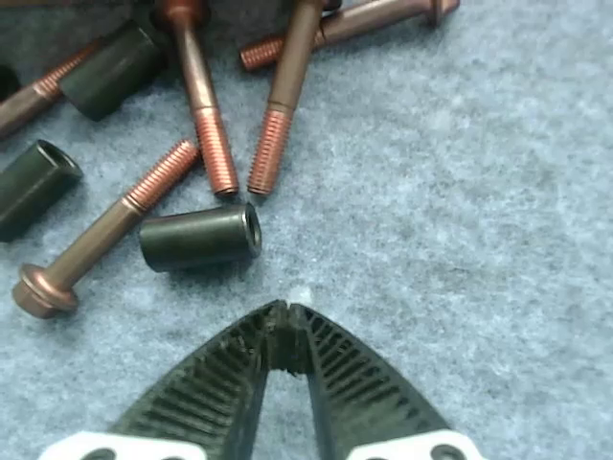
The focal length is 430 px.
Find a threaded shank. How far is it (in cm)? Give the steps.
Pixel: (169, 170)
Edges: (135, 203), (193, 145)
Span in the image = √((193 - 135)² + (203 - 145)²) = 82 px
Actual span ≈ 2.7 cm
Depth = focal length · actual span / span in the image = 430 · 2.7 / 82 = 14.2 cm
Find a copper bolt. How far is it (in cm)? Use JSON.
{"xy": [43, 292], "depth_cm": 13.7}
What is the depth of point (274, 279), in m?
0.142
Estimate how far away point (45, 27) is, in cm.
16.7
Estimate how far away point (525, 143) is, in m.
0.139
